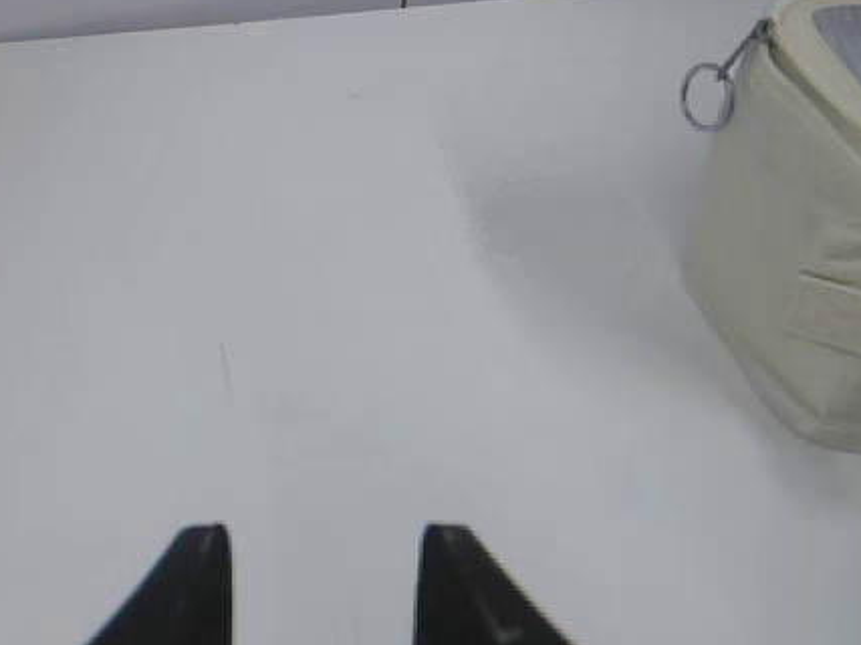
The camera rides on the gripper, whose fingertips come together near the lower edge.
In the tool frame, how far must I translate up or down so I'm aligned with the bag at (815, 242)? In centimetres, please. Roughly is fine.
The gripper should go 3 centimetres down.
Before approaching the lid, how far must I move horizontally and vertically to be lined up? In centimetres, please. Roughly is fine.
It needs 22 centimetres right and 4 centimetres up.
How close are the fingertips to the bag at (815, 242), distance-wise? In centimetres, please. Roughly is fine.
32 centimetres.
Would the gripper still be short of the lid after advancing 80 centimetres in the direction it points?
No
